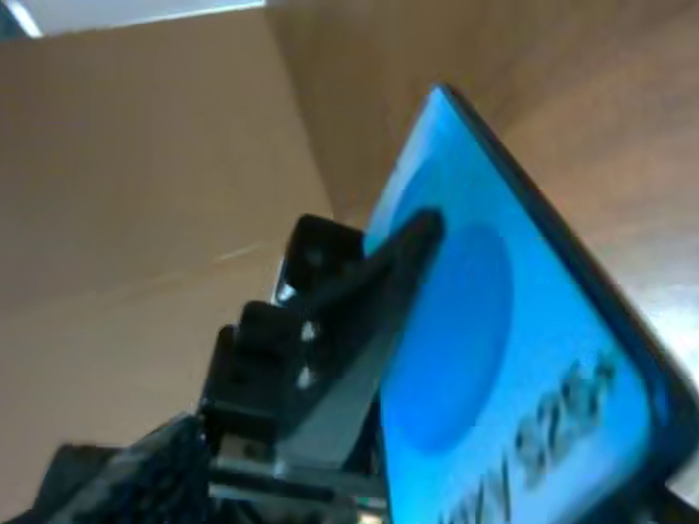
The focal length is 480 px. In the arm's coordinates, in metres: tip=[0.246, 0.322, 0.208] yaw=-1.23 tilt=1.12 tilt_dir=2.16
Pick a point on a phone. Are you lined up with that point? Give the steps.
Phone: at (544, 421)
Where the gripper would land if lowered vertically: (462, 404)
Offset right in the picture ≈ 0.019 m
Offset up in the picture ≈ 0.017 m, after correcting for the viewing angle (in raw pixels, the point is below the landing spot)
Picture right, in the arm's axes = (cos(yaw), sin(yaw)) = (cos(-1.23), sin(-1.23)) = (0.334, -0.942)
Picture up, in the arm's axes = (-sin(yaw), cos(yaw)) = (0.942, 0.334)
Move = offset right × picture right + offset up × picture up = 0.019 × (0.334, -0.942) + 0.017 × (0.942, 0.334) = (0.022, -0.012) m
Target = tip + move = (0.246, 0.322) + (0.022, -0.012) = (0.268, 0.310) m
Distance to move = √(0.022² + (-0.012)²) = 0.025 m
Lined up (within 0.02 m)? 0.025 ≥ 0.02, so no
